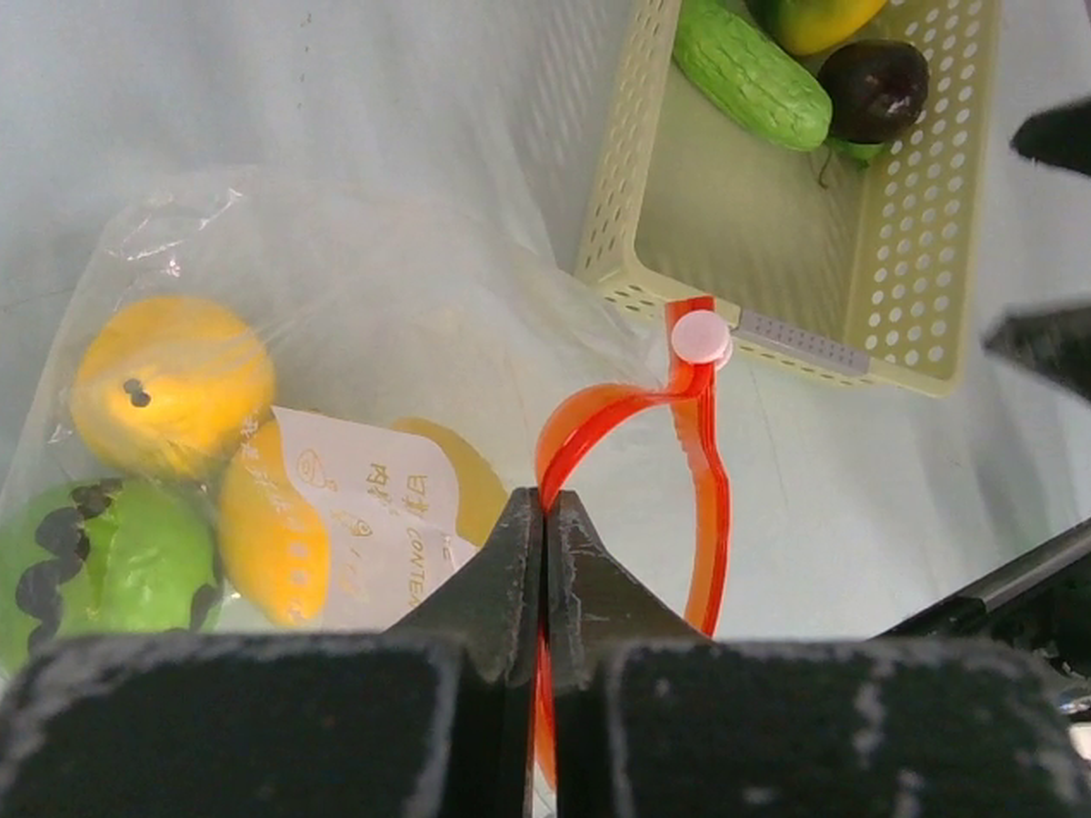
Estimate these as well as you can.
Which one is less deep in the scene, the round yellow fruit at [174, 373] or the basket?
(A) the basket
(B) the round yellow fruit
B
So how far away from us is the white label in this picture?
(A) 10.4 cm
(B) 28.5 cm
(C) 6.3 cm
(D) 17.2 cm
B
The round yellow fruit at [174, 373] — how wide is it in reality?
(A) 7.3 cm
(B) 3.5 cm
A
